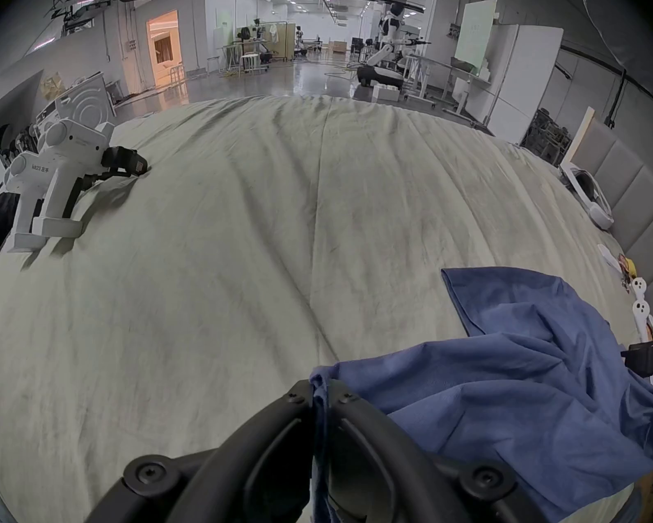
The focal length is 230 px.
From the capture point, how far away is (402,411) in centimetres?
14.8

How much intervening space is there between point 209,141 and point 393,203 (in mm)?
388

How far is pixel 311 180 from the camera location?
325 mm

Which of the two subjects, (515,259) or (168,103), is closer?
(515,259)

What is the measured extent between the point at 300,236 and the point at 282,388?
0.158 metres

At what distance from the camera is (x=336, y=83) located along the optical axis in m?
3.076

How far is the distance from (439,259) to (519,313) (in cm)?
11.8

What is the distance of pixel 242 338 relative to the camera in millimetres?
180

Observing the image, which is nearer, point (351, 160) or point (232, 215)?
point (232, 215)

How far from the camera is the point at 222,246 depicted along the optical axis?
23.9 cm

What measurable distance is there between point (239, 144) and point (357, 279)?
0.355m

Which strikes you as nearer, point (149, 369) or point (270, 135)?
point (149, 369)

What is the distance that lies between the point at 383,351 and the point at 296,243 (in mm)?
141

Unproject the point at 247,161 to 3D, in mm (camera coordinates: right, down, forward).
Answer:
(-130, -169, 354)

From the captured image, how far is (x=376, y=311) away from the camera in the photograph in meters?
0.207

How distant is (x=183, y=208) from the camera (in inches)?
10.92

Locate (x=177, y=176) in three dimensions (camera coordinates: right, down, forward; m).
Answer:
(-0.248, -0.148, 0.328)

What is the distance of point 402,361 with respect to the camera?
6.53 inches

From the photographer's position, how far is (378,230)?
0.892 feet

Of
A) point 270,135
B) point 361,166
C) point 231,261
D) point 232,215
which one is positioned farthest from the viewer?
point 270,135

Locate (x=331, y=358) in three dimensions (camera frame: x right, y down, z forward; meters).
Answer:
(0.005, 0.078, 0.177)

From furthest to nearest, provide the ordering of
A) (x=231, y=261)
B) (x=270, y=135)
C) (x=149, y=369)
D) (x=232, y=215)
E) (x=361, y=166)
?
(x=270, y=135)
(x=361, y=166)
(x=232, y=215)
(x=231, y=261)
(x=149, y=369)

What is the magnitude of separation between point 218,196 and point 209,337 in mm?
198
